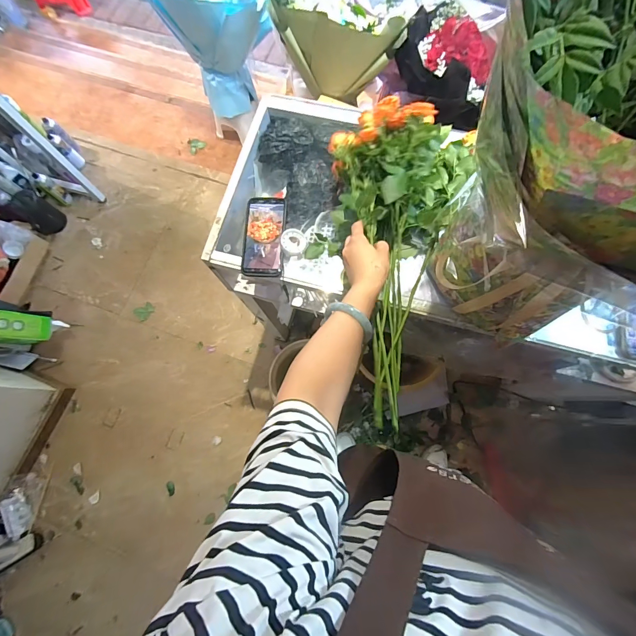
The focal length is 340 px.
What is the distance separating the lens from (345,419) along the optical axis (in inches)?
49.75

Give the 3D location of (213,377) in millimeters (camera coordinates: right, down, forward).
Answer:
(-411, 236, 1330)

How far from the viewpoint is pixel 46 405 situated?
1.236 metres

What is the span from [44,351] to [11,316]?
0.779ft

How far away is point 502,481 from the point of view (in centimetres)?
125.6

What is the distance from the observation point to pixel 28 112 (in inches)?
71.71

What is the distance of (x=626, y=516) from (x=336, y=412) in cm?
114.4

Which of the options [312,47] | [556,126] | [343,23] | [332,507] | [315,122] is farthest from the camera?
[312,47]

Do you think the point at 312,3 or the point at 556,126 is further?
the point at 312,3

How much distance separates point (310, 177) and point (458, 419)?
105.0cm

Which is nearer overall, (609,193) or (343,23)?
(609,193)

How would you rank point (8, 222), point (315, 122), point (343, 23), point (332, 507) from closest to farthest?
1. point (332, 507)
2. point (315, 122)
3. point (343, 23)
4. point (8, 222)

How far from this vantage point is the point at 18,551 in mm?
1165

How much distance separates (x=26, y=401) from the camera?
1.168 meters

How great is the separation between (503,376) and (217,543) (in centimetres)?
125.5

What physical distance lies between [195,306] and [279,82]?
6.000ft

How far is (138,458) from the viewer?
4.121ft

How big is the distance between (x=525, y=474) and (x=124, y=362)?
159.7 centimetres

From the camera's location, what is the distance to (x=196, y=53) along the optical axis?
1398 mm

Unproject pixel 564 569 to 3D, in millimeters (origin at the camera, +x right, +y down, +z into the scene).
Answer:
(784, 801, 1076)

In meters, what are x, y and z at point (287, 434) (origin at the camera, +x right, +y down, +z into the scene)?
(-0.026, 0.100, 0.291)

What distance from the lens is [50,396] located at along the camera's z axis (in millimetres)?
1244
